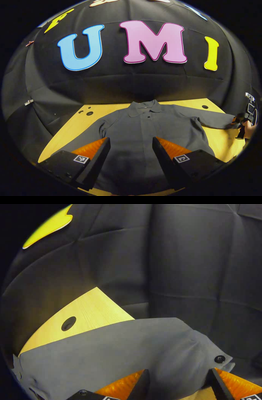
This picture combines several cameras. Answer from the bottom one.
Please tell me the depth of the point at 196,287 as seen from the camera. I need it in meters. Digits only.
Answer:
0.462
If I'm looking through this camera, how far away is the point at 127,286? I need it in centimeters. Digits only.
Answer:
64.3
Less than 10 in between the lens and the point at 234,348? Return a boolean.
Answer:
false
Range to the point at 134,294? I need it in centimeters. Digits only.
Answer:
69.0
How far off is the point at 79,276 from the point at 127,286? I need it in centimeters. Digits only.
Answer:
26.9
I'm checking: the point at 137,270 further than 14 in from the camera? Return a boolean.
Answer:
true
